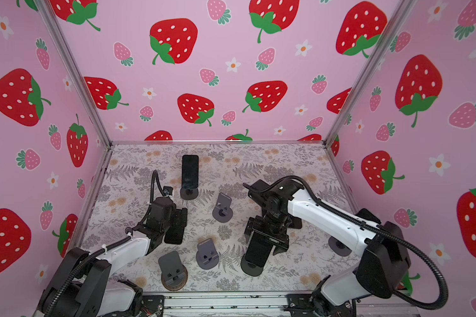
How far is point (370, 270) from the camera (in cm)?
43.8
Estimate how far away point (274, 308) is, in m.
0.767
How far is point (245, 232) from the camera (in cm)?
71.7
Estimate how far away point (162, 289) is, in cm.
79.4
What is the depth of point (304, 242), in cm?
89.6
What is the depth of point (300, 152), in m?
1.197
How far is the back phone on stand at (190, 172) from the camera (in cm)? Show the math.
Real size ≈ 14.0 cm
Endpoints: (190, 155), (190, 188)
Size in the image = 188 - 155 = 33 px
Focal length ≈ 230 px
Depth = focal length * real size / size in the image = 230 * 14.0 / 33 = 97.6 cm
